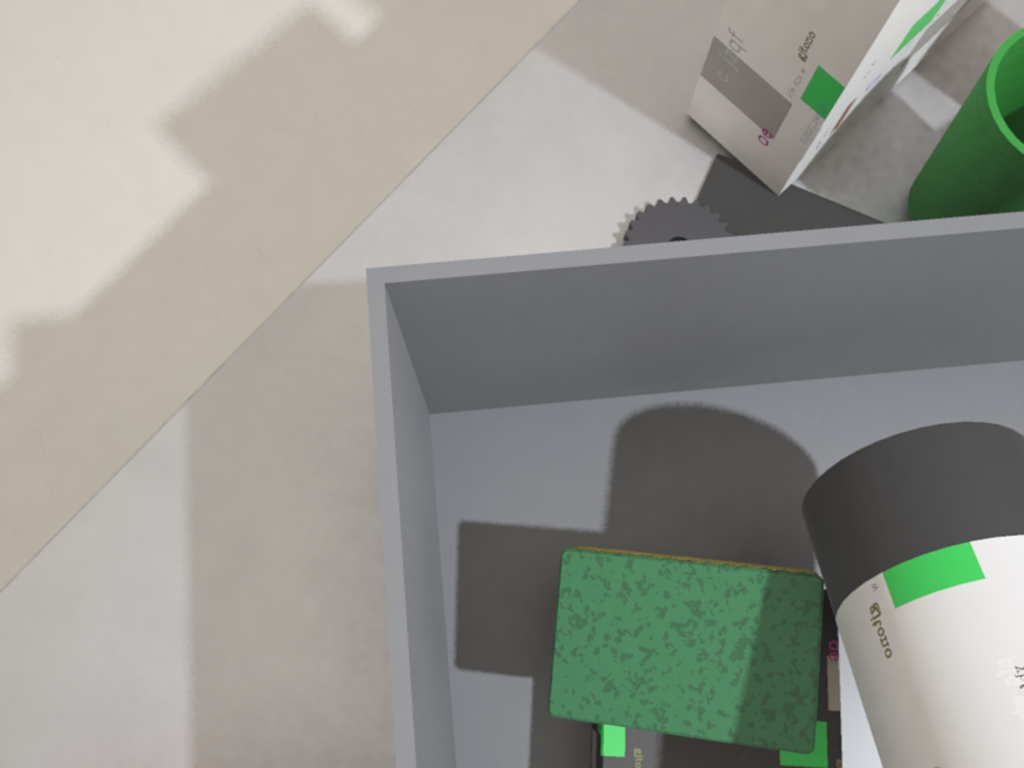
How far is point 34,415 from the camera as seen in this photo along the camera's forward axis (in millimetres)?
1161

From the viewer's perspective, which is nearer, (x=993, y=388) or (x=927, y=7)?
(x=927, y=7)

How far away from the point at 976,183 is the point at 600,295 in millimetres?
194

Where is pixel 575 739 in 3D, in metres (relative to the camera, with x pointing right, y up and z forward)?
(0.026, -0.145, 0.400)

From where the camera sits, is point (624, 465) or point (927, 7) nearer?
point (927, 7)

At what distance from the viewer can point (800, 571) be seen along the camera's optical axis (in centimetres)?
33.7

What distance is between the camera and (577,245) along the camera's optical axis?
45.6 cm

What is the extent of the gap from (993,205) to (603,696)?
252 millimetres

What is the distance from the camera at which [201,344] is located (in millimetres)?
1184

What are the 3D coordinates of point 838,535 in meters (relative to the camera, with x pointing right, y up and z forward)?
(0.103, -0.048, 0.308)

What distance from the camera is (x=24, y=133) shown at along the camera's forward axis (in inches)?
49.27

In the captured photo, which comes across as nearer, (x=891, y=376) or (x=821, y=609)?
(x=821, y=609)

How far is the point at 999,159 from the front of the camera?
372mm

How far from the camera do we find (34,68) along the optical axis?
4.182ft

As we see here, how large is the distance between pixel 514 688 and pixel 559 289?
0.631 feet

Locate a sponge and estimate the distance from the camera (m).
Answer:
(688, 647), 0.333 m

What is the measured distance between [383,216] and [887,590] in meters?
0.280

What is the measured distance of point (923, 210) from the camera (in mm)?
443
